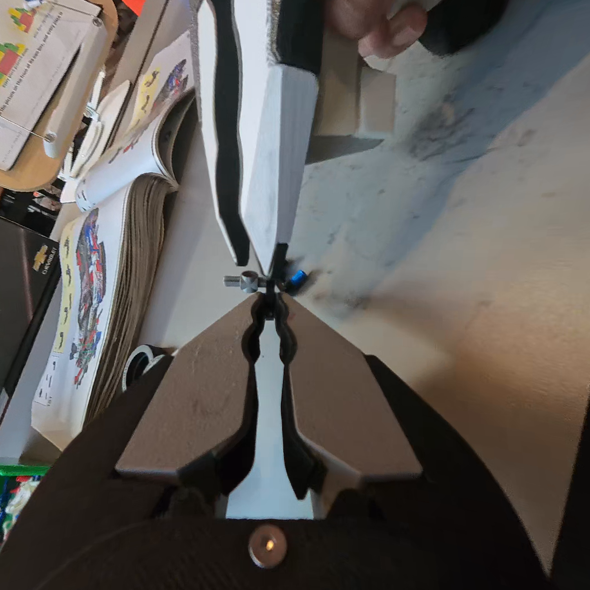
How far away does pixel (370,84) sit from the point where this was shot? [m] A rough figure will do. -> 0.12 meters
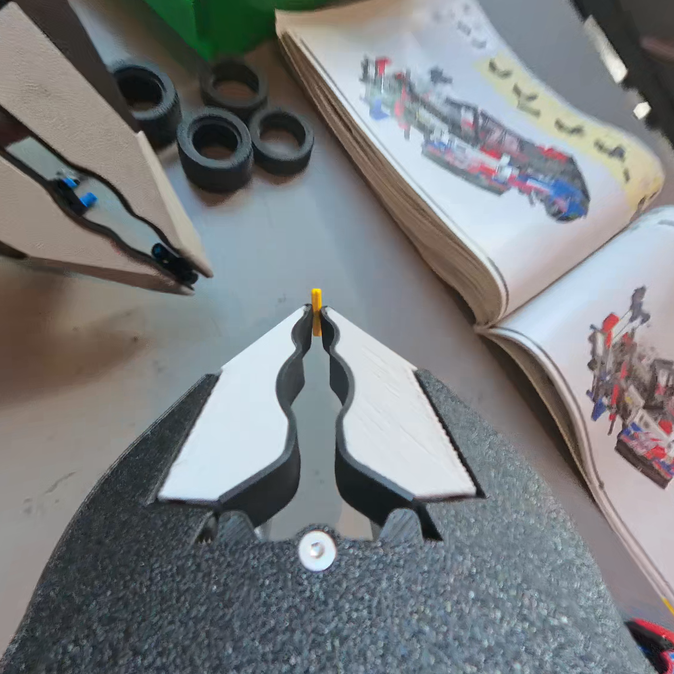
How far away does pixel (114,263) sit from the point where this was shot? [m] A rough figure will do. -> 0.13 meters
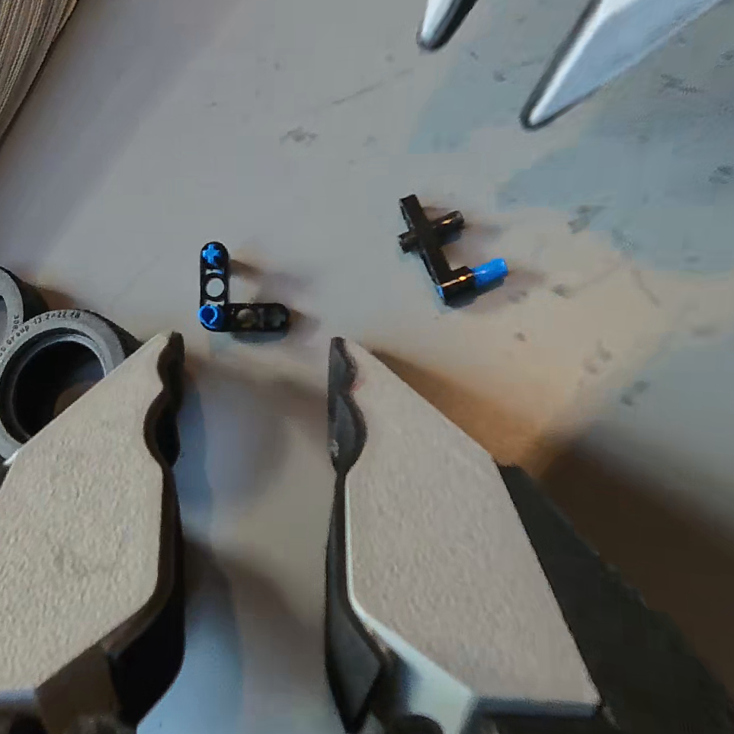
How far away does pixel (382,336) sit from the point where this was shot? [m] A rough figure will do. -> 0.16 meters
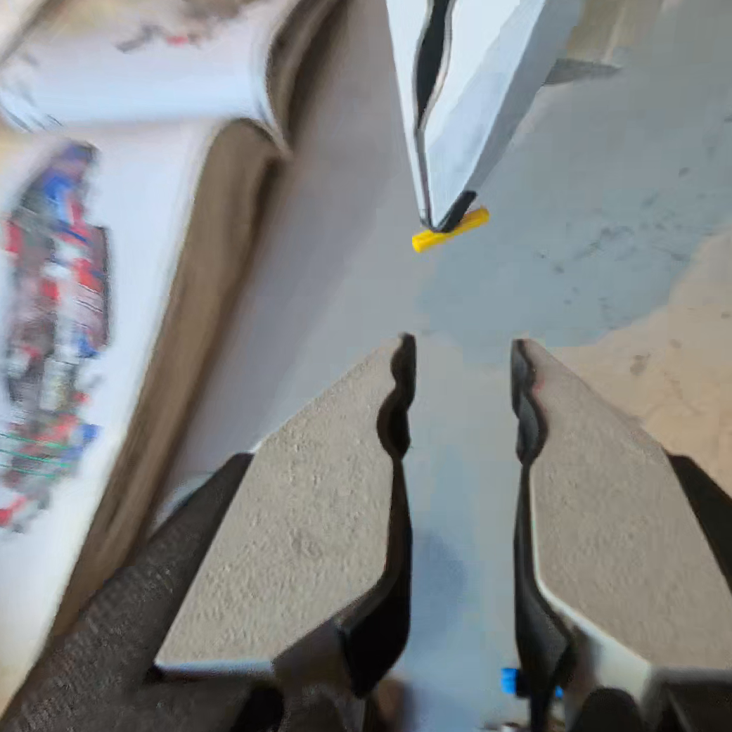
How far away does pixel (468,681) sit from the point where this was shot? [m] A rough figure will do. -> 0.16 meters
